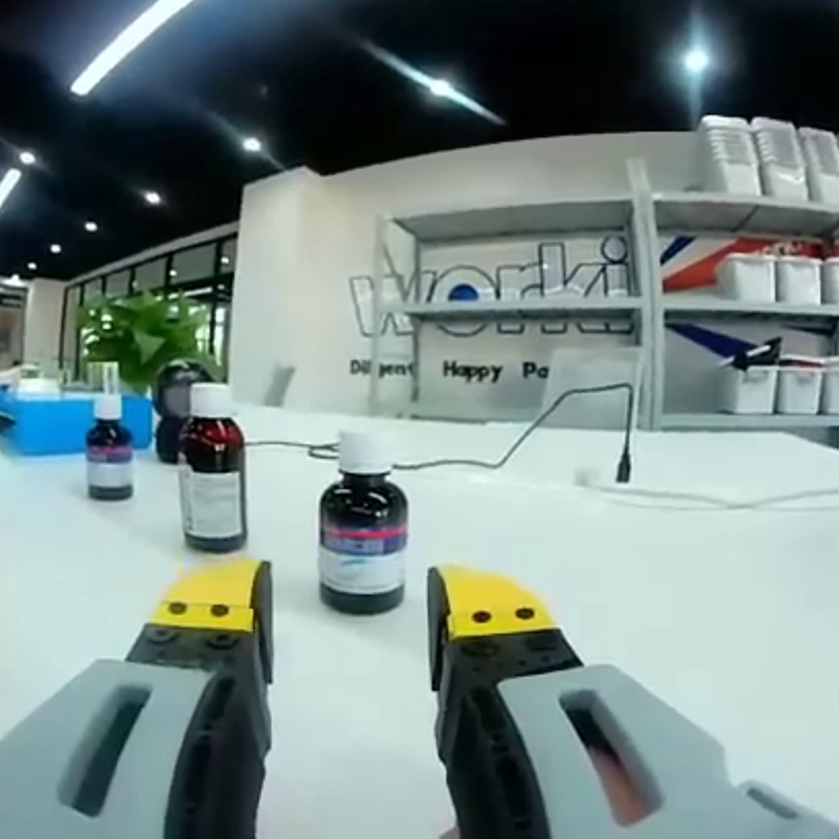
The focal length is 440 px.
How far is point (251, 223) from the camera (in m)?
3.475
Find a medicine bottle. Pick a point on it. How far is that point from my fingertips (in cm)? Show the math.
Where the fingertips would meet: pixel (402, 537), depth ≈ 12.8 cm
Medicine bottle: pixel (362, 523), depth ≈ 20.0 cm
Ahead = object depth - fingertip depth = 20.0 - 12.8 = 7.2 cm
Right of the fingertips ≈ -1.3 cm
Down from the fingertips ≈ 2.4 cm
Total distance = sqrt(ahead^2 + right^2 + down^2) = sqrt(7.2^2 + (-1.3)^2 + 2.4^2) = 7.7 cm
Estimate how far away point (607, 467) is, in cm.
53.5
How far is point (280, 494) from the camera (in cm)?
42.5
